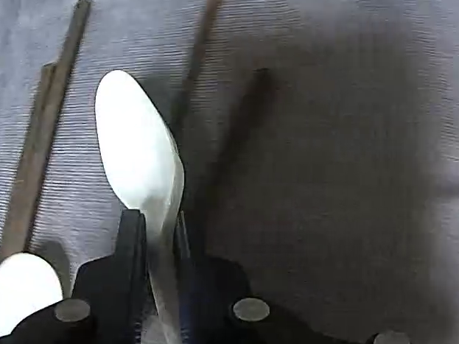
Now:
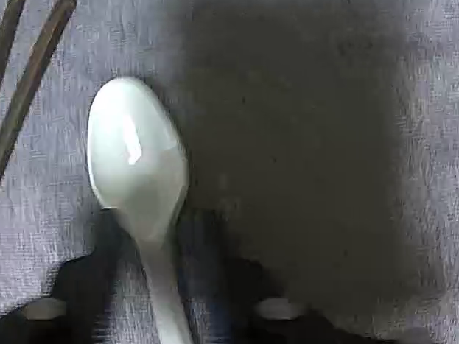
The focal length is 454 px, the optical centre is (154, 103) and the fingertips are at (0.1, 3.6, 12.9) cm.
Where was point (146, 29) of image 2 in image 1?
[367, 127]
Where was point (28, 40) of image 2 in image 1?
[209, 112]
